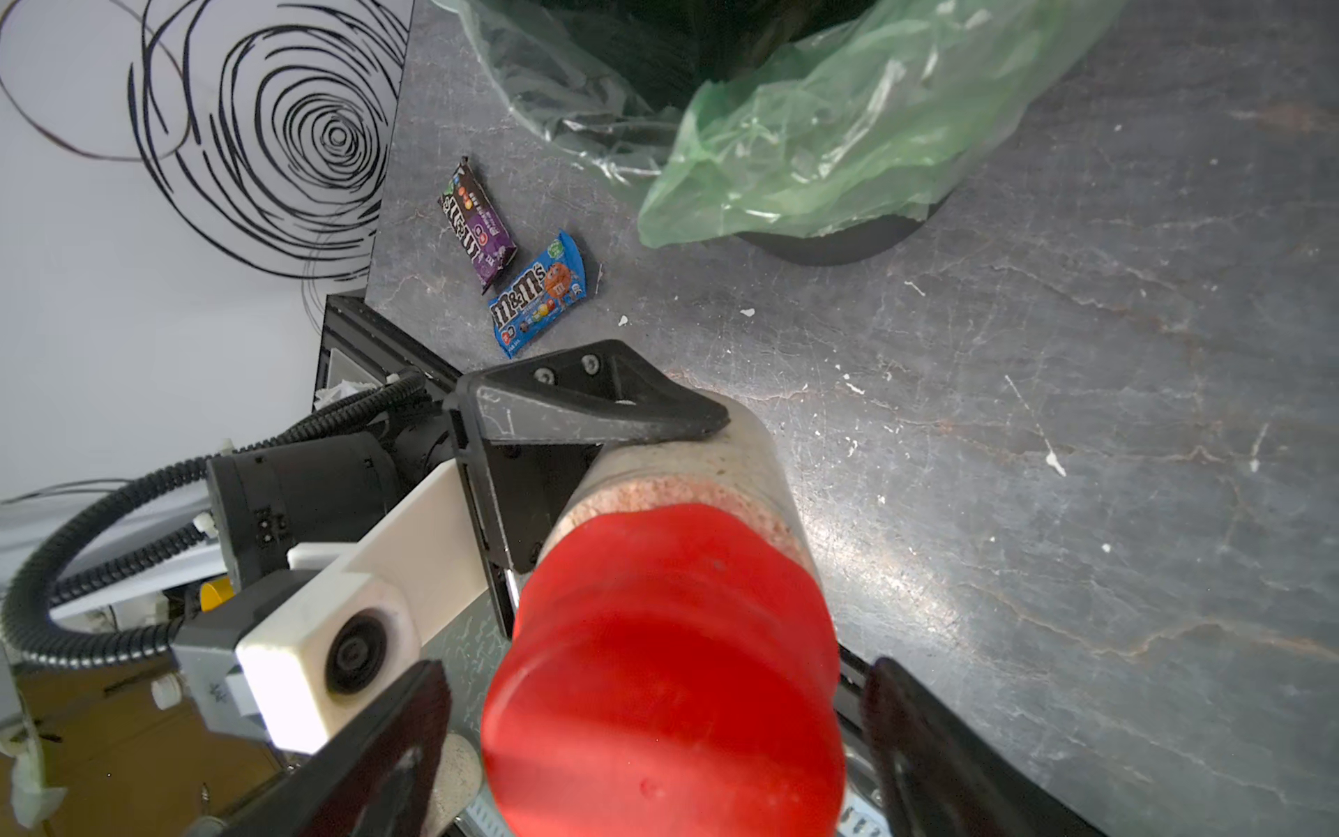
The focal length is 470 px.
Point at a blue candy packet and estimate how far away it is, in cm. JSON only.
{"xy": [546, 289], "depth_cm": 44.4}
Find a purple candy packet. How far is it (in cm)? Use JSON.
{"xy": [485, 239], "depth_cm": 46.9}
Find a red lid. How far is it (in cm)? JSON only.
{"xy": [662, 722], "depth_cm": 7.1}
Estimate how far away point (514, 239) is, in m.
0.48
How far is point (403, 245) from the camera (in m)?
0.55
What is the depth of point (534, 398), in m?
0.14
